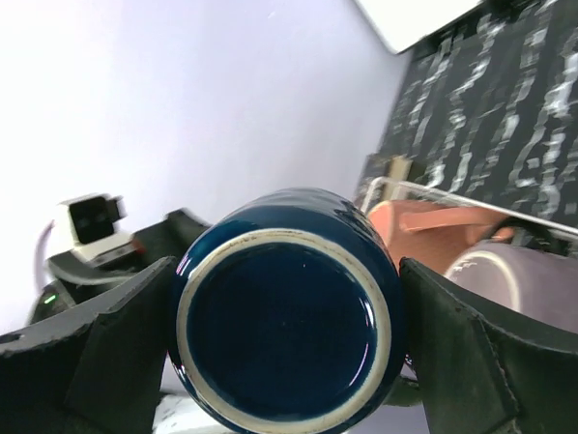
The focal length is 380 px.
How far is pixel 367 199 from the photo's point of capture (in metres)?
0.68

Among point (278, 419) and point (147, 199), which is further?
point (147, 199)

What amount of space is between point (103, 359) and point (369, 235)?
0.278 feet

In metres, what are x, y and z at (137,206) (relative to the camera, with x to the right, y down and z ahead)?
(-0.296, -0.021, 0.743)

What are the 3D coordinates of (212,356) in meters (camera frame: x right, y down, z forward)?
(-0.026, 0.046, 0.126)

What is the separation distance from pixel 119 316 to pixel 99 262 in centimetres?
24.4

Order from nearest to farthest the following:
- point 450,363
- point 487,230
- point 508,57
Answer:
point 450,363, point 487,230, point 508,57

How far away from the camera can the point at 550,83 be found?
375 millimetres

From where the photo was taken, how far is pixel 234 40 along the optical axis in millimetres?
701

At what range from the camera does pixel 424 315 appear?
115 millimetres

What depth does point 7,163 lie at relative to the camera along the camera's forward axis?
69.1 cm

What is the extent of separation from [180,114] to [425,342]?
692 millimetres

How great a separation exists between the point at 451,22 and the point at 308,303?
1.917 feet

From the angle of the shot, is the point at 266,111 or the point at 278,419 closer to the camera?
the point at 278,419

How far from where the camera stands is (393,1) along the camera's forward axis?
62.3 centimetres

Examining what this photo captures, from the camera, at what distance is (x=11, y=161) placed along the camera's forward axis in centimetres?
69.2

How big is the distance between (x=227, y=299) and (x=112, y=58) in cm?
70.1

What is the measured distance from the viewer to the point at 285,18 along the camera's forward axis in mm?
706

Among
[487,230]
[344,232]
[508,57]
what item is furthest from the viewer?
[508,57]

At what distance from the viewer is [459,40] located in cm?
56.2

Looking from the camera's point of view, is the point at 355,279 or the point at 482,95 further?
the point at 482,95

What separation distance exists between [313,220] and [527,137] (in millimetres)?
370

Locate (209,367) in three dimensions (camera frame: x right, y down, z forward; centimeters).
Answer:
(-2.6, 5.0, 12.5)
